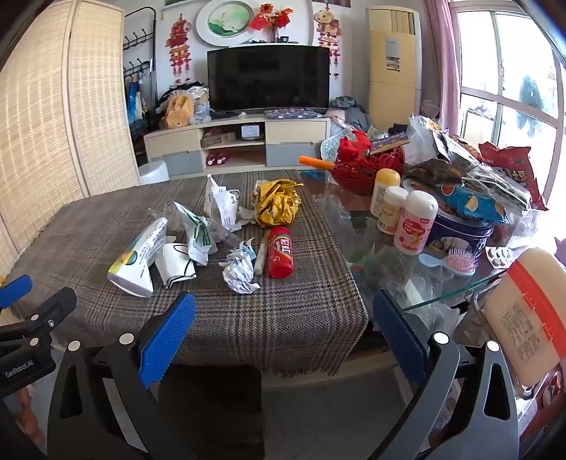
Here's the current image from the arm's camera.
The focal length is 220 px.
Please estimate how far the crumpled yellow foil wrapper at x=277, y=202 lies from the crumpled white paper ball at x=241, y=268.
6.1 in

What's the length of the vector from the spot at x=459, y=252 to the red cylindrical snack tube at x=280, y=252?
12.8 in

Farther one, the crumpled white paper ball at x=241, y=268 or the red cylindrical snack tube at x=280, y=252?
the red cylindrical snack tube

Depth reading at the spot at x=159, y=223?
12.5 in

